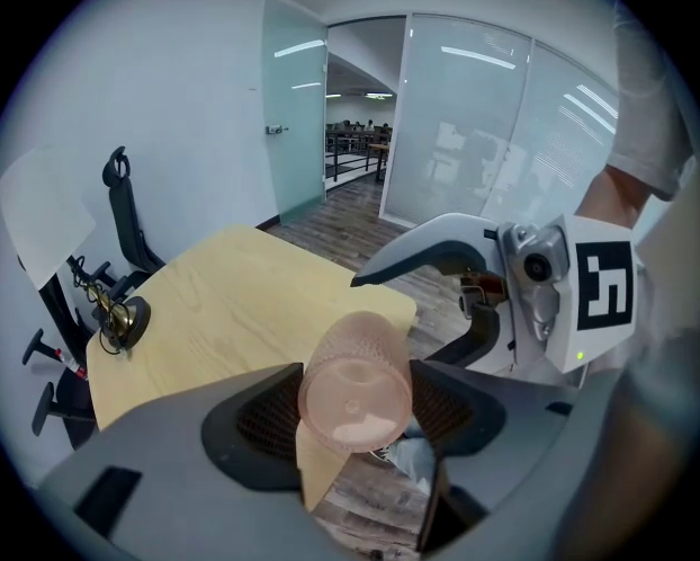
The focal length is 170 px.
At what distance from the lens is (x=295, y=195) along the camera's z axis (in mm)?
1867

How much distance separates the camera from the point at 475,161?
1195mm

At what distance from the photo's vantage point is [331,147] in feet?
8.862

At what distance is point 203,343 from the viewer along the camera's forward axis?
0.737 feet

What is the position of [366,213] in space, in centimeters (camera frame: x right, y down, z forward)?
(22.0, -91.1, 221.1)

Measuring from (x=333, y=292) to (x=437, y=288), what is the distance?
4.225 feet

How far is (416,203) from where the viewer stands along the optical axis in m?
1.786

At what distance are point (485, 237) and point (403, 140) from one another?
6.448 ft

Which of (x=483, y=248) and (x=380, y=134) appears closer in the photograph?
(x=483, y=248)

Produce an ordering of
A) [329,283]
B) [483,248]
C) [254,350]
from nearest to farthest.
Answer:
1. [483,248]
2. [254,350]
3. [329,283]

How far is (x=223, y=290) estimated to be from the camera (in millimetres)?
303

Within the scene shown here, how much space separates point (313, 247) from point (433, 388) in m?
1.688

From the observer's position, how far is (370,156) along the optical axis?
3556mm

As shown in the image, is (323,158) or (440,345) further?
(323,158)

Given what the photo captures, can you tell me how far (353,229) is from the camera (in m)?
1.924

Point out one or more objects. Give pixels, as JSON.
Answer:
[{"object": "pink dimpled cup", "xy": [355, 377]}]

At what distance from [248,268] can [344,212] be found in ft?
6.765

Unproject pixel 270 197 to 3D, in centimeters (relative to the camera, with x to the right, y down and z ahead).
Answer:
(-83.2, -87.0, 159.2)
